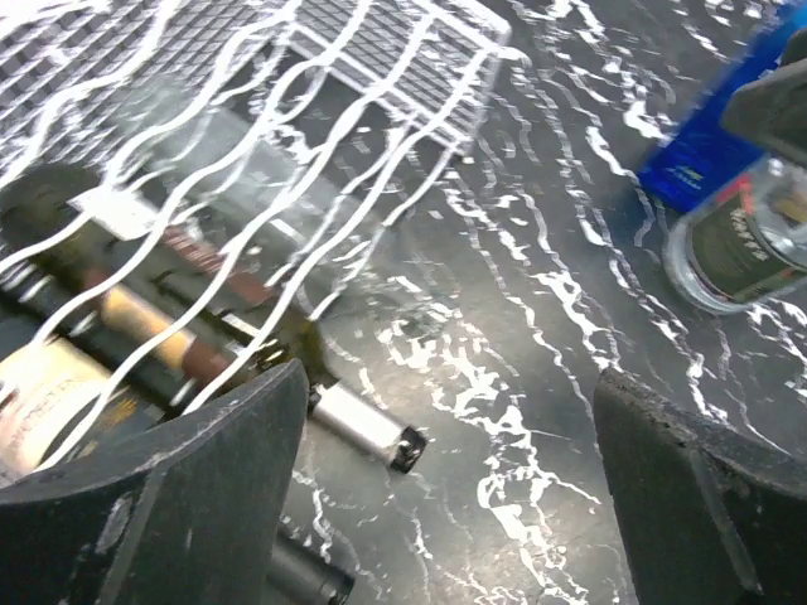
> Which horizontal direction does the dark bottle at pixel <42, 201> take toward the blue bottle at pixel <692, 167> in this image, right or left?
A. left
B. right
B
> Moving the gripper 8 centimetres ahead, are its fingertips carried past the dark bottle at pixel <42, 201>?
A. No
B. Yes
A
